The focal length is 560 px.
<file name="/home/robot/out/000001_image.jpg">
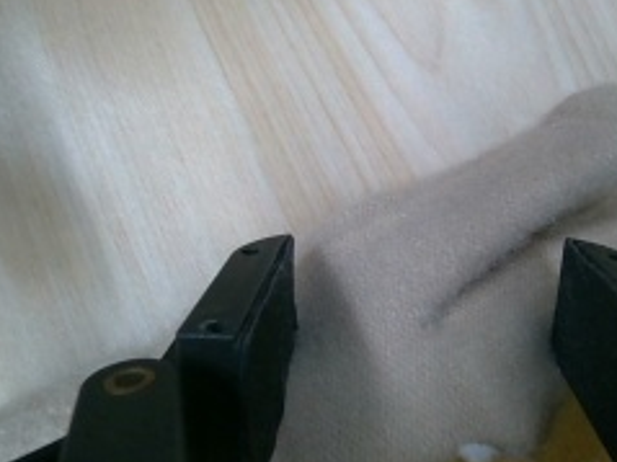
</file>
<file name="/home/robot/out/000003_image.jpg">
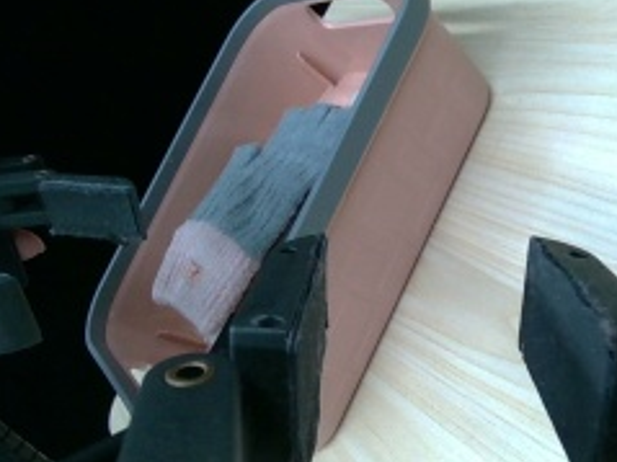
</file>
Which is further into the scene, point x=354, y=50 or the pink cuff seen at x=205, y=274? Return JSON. {"estimate": "point x=354, y=50"}
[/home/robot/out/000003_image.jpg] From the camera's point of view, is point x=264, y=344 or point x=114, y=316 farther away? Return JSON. {"estimate": "point x=114, y=316"}
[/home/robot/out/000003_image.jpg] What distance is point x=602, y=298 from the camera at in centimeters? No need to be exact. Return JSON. {"estimate_cm": 7}
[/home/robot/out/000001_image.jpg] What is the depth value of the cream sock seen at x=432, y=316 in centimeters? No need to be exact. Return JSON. {"estimate_cm": 10}
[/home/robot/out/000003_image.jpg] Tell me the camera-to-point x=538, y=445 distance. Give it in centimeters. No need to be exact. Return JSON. {"estimate_cm": 22}
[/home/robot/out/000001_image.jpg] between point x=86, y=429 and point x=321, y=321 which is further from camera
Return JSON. {"estimate": "point x=321, y=321"}
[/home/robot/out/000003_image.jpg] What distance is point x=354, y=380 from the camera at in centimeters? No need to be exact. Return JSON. {"estimate_cm": 30}
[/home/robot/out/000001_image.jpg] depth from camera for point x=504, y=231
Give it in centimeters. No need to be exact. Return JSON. {"estimate_cm": 10}
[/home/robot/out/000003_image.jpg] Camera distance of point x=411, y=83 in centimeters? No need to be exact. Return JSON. {"estimate_cm": 27}
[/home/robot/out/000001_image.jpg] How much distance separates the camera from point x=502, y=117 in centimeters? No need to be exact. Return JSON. {"estimate_cm": 13}
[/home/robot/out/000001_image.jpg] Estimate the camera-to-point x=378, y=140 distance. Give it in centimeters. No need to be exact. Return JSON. {"estimate_cm": 14}
